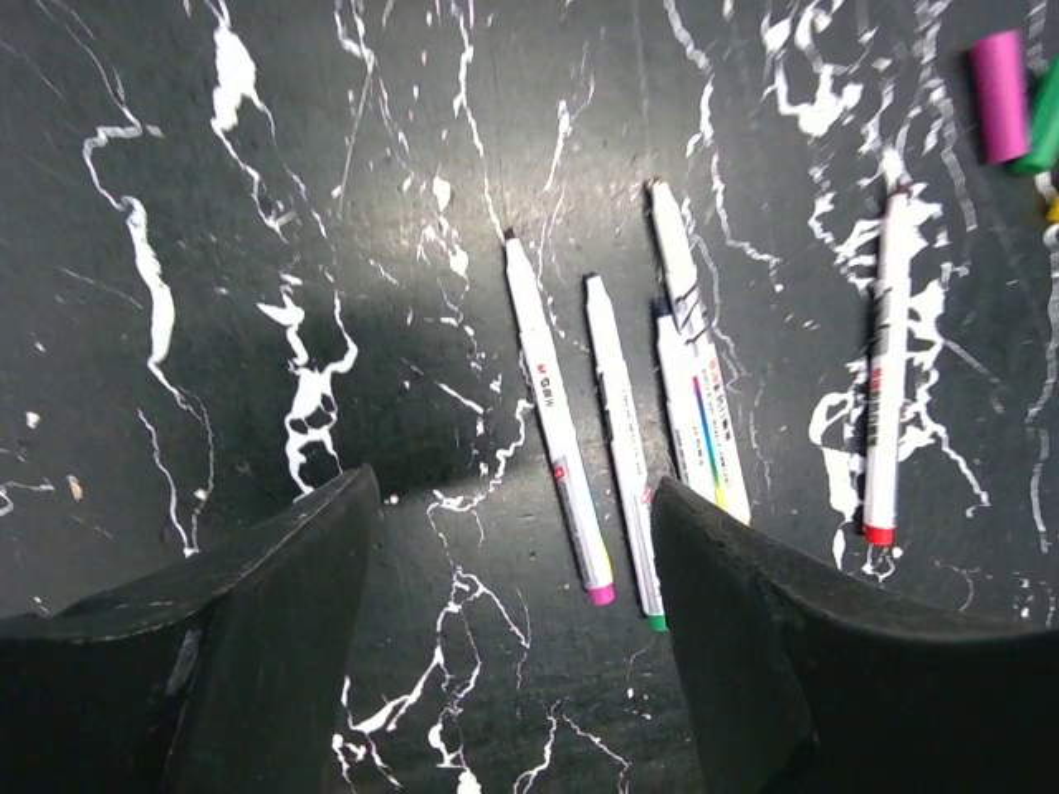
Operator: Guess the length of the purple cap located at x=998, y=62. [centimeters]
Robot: 4.2
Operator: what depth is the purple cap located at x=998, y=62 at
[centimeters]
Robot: 22.0
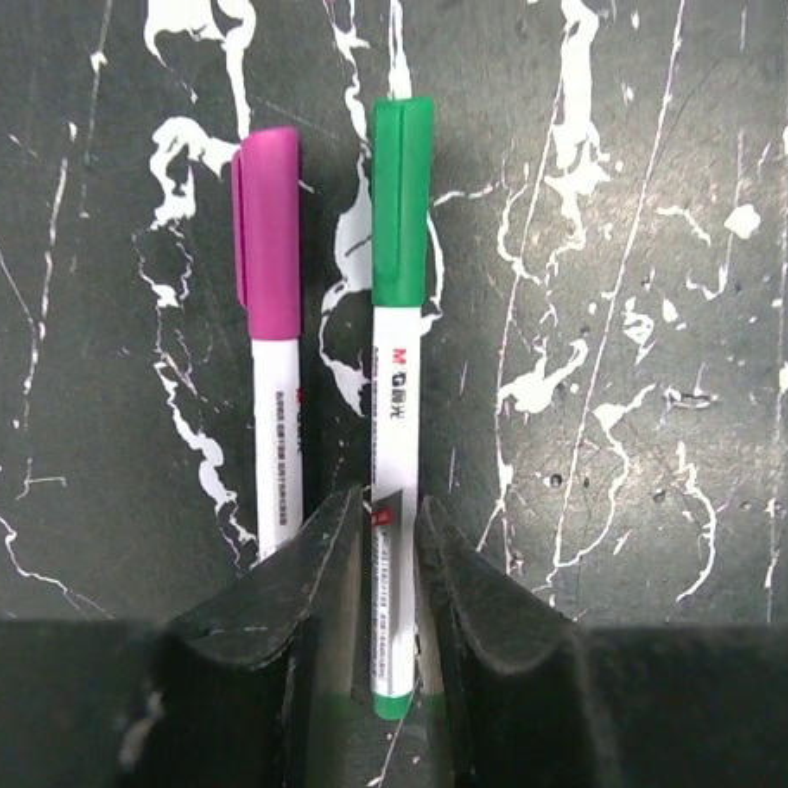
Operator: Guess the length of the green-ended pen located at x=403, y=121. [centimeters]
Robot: 13.8
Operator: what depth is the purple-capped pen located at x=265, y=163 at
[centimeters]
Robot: 13.3
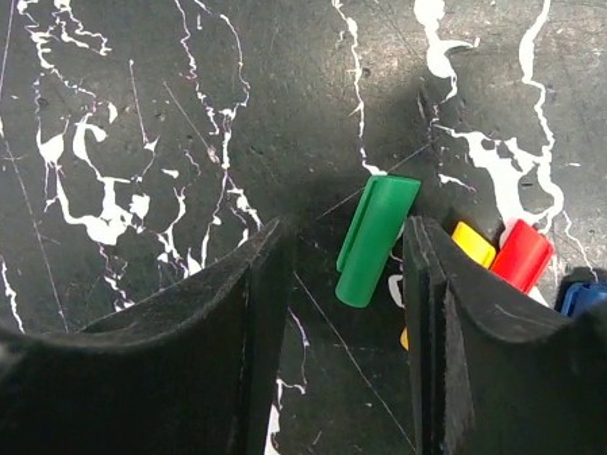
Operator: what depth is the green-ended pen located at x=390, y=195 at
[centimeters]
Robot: 15.3
